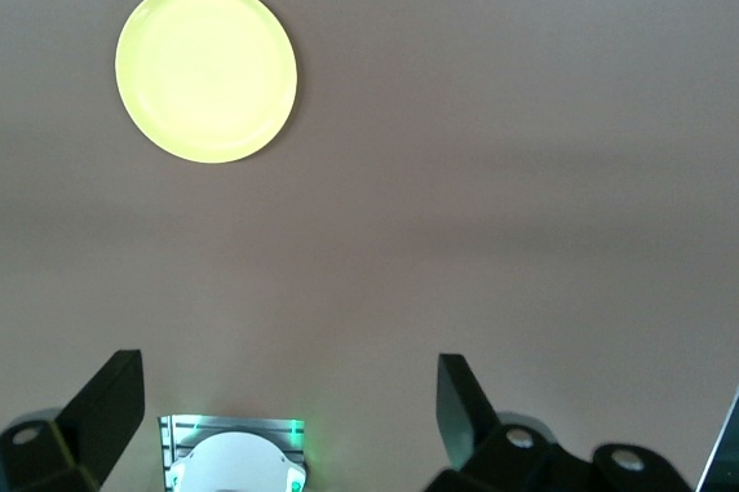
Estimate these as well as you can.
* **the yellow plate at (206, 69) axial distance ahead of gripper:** 380 millimeters
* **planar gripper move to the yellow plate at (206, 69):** left by 115 millimeters, then up by 138 millimeters
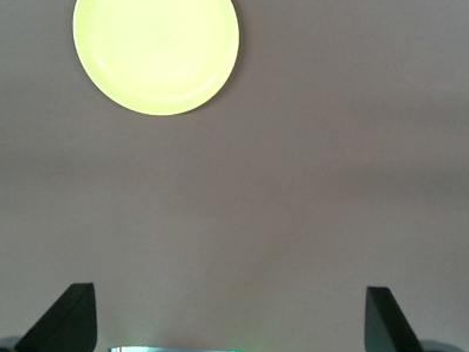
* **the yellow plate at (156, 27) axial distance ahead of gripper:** 380 millimeters
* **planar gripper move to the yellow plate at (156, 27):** left by 110 millimeters, then up by 135 millimeters
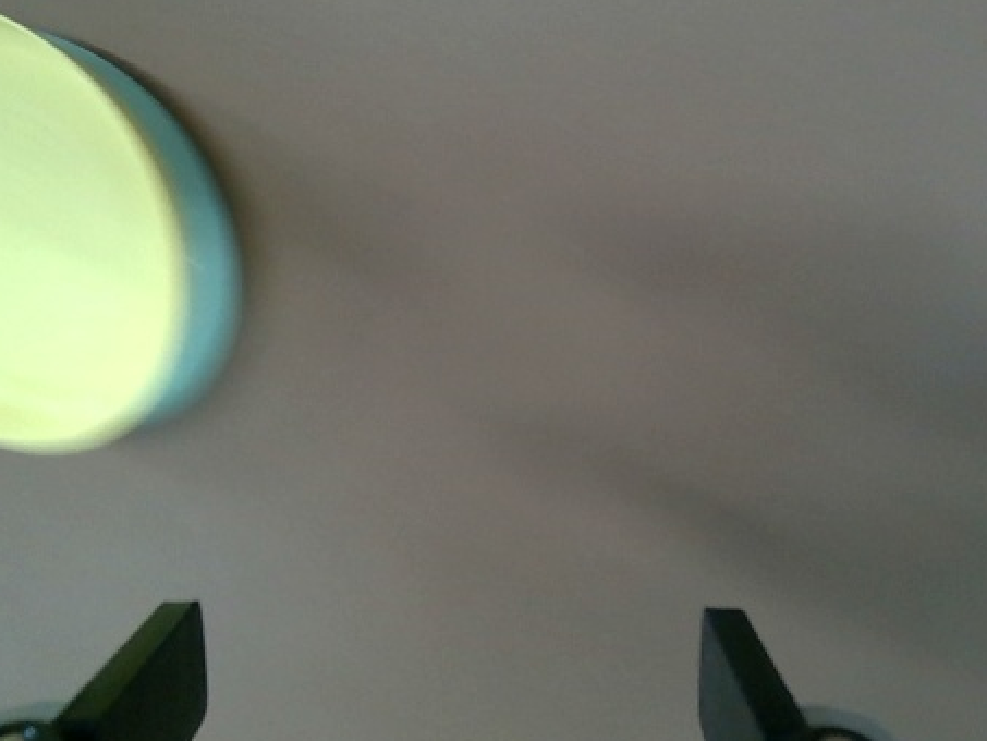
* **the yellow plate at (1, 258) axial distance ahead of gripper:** 208 millimeters
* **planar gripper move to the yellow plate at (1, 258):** left by 210 millimeters, then up by 64 millimeters
